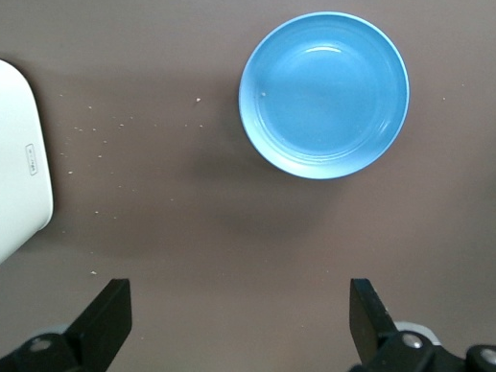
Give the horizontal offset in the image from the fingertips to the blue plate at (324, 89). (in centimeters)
8.2 cm right
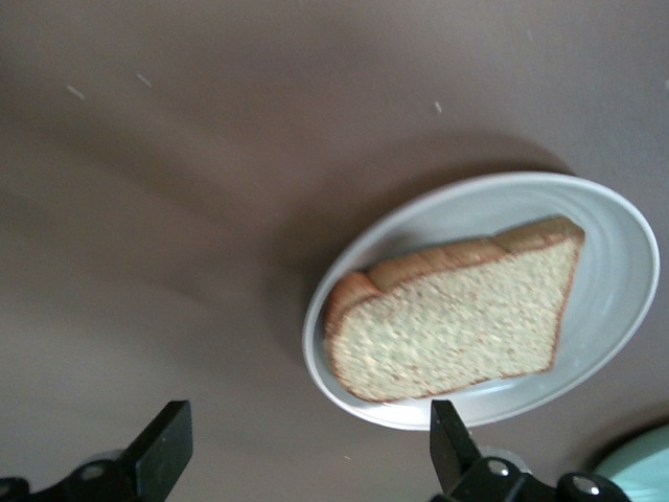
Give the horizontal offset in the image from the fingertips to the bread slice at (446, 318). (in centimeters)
7.1 cm right
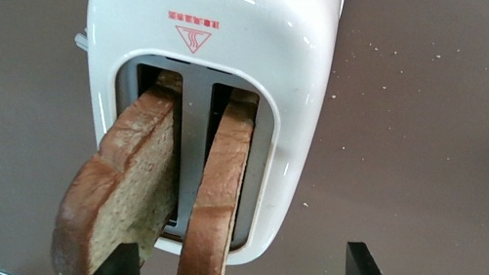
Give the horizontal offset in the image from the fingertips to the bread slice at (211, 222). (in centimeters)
1.5 cm left
